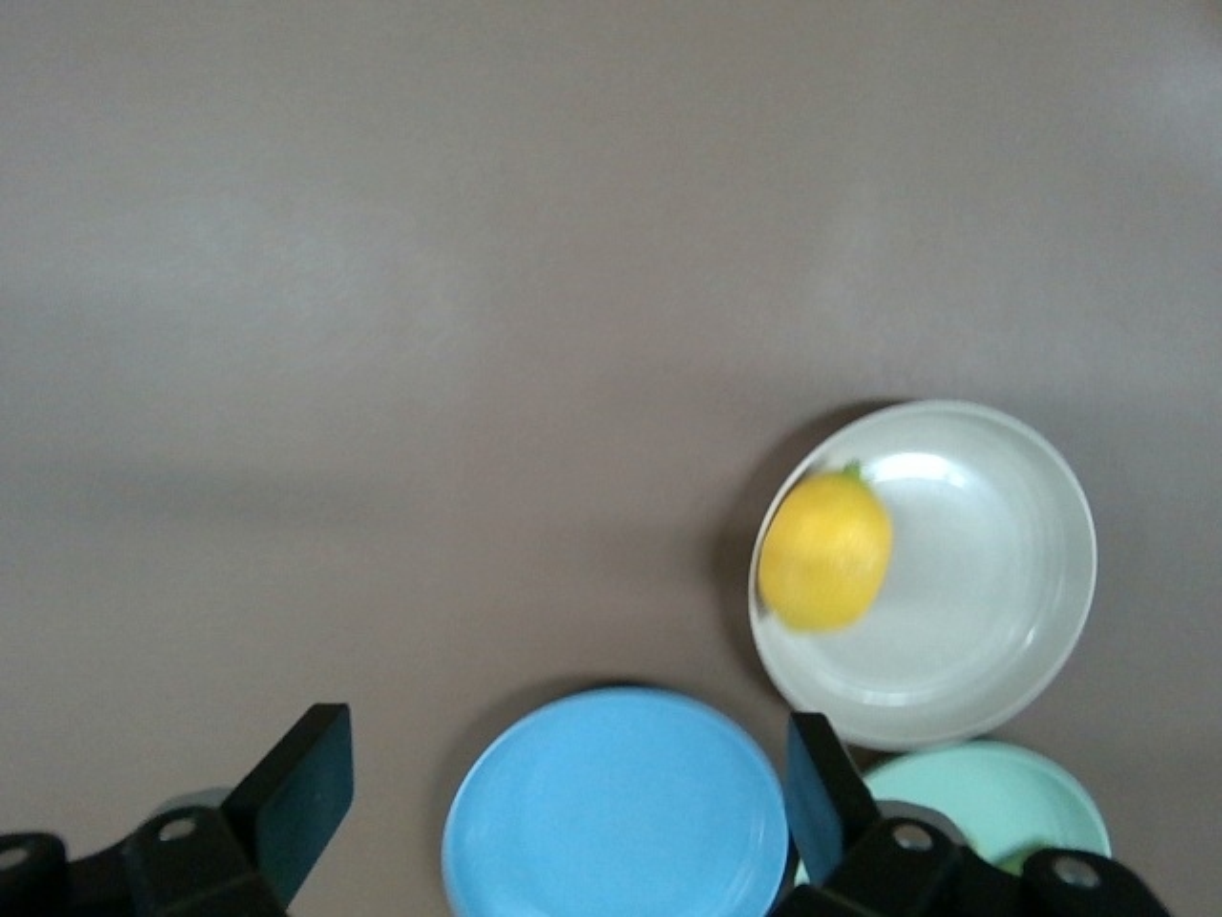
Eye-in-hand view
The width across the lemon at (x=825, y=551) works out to 0.064 meters.
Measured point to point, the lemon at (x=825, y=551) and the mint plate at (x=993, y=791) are 0.226 meters apart.
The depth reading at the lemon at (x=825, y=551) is 0.366 meters.
